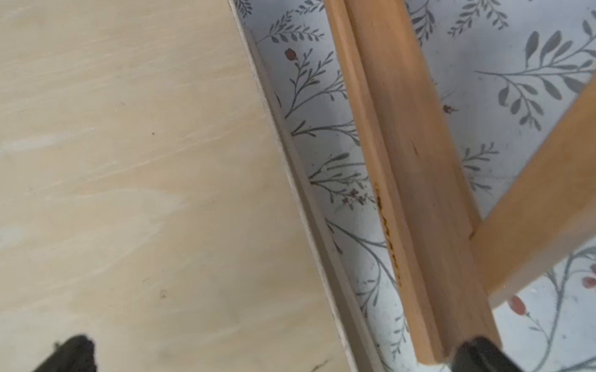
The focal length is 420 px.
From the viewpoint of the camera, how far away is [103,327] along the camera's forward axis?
0.159 m

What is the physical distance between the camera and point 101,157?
0.566ft

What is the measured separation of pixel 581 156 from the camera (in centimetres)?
8.7

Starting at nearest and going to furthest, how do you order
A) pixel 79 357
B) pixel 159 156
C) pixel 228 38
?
pixel 79 357
pixel 159 156
pixel 228 38

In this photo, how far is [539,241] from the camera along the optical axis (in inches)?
4.38

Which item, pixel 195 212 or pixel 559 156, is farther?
pixel 195 212

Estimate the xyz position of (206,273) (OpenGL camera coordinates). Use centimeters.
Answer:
(-3.6, -3.1, -17.1)

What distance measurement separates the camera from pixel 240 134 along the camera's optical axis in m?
0.188

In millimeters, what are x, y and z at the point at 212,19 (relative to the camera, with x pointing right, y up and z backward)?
(-43, 78, -201)

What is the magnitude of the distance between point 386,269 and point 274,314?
0.070 metres

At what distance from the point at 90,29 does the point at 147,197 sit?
0.080 metres

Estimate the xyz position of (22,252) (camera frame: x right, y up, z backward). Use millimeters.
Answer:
(-103, -22, -159)

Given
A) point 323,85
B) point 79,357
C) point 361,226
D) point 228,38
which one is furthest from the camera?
point 323,85

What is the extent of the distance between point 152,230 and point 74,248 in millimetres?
29

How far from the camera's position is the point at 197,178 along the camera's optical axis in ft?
0.587

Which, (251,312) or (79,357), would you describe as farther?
(251,312)

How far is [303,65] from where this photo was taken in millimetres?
258

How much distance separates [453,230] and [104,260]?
0.425 ft

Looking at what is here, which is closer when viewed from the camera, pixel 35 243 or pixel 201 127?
pixel 35 243

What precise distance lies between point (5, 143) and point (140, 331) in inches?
3.49

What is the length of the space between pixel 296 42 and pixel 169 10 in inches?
3.58

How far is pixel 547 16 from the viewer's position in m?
0.206

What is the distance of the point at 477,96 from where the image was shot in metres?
0.214
